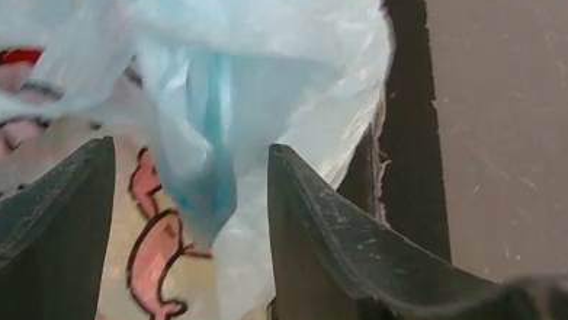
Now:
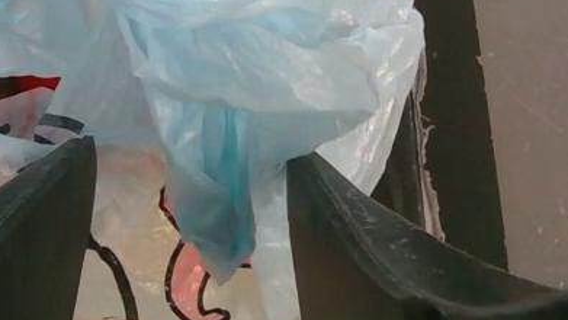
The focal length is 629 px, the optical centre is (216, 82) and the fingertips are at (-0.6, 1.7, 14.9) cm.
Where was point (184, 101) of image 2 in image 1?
[171, 48]
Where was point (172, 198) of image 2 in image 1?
[152, 160]
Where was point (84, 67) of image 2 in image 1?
[68, 38]
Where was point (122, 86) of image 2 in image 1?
[103, 61]
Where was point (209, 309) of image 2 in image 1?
[167, 299]
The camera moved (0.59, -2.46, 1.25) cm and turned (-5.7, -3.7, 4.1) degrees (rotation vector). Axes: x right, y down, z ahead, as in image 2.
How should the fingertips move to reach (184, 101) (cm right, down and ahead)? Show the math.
Match in image 1: (171, 48)
Lens distortion: small
With the camera's turn undone = (171, 48) rotated by (5.7, 3.7, -4.1) degrees = (207, -13)
Shift in y = -13 - 101 = -114 px
Pixels from centre = -13 - 82 = -95 px
Depth = (focal length * move down - pixels from centre * move ahead) / shift = (629 * (-2.46) - (-95) * 1.25) / (-114) = (-1547.34 - (-118.75)) / (-114) = -1428.59 / (-114) = 12.5 cm
Right of the camera = (x - centre x) * depth / focal length = (184 - 216) * 12.5 / 629 = -0.6 cm
Down from the camera = (y - centre y) * depth / focal length = (101 - 82) * 12.5 / 629 = 0.4 cm
From the fingertips = (right, down, depth) - fingertips = (-0.6, 0.4, 12.5) - (-0.6, 1.7, 14.9) = (0.0, -1.3, -2.4) cm
Between the fingers? no
